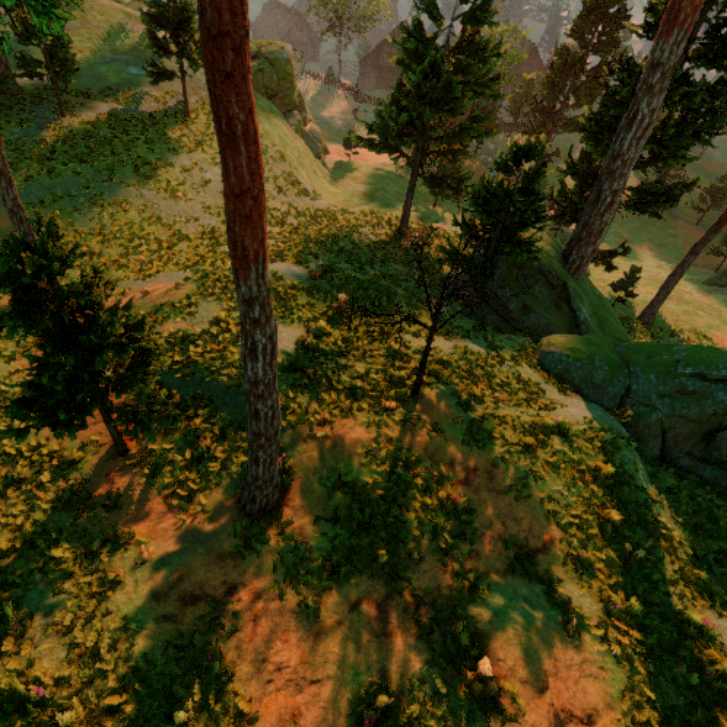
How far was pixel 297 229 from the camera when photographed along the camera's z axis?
2895 centimetres

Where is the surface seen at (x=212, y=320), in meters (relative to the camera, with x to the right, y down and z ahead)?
(-4.86, -1.40, 14.58)

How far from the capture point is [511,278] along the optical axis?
23784 millimetres

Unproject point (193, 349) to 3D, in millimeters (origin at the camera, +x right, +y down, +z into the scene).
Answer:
(-4923, -417, 13116)

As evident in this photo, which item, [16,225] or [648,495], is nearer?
[648,495]

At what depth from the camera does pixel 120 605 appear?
8.17 meters

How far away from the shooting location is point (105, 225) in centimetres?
2175

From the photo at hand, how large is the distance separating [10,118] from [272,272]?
19789 mm

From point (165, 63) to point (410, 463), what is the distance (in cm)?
3773

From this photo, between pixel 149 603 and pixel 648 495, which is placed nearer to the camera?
pixel 149 603

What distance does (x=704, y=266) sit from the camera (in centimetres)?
4986

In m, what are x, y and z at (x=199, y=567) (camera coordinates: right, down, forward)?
(-3.14, 3.85, 8.82)

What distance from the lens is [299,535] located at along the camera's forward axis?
31.7 feet

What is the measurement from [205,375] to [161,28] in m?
26.5

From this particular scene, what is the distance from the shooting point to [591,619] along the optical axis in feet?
31.5

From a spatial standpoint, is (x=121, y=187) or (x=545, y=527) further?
(x=121, y=187)

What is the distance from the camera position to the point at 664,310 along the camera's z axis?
121 feet

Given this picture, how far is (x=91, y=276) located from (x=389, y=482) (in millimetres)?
7614

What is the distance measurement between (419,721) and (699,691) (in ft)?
17.0

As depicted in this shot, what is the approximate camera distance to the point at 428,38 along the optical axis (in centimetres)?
2735

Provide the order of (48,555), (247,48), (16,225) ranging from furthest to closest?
(16,225) > (48,555) > (247,48)

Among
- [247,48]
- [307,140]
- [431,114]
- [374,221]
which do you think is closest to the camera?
[247,48]

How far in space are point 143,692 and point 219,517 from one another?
3217mm
